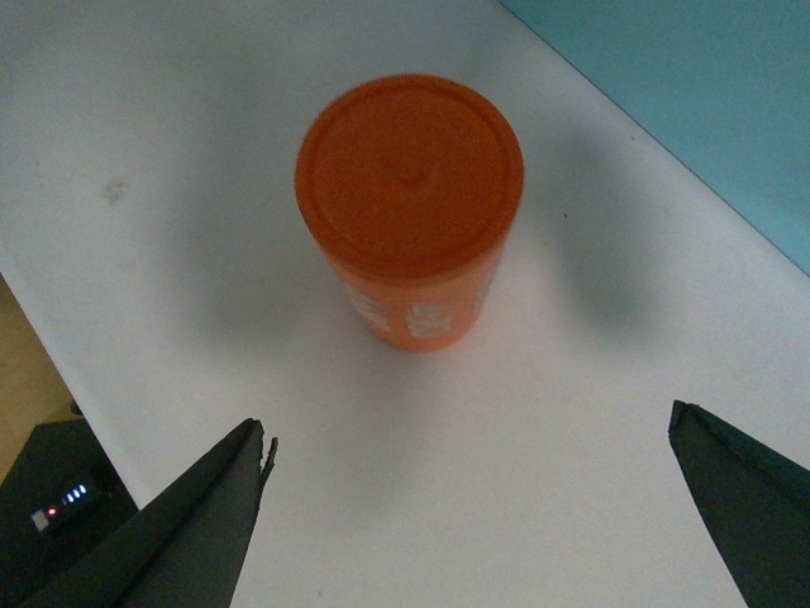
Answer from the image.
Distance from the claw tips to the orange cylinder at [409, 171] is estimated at 5 cm.
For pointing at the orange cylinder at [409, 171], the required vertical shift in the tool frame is up.
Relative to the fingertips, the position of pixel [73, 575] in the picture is lower.
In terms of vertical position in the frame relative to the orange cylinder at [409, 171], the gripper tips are further down.
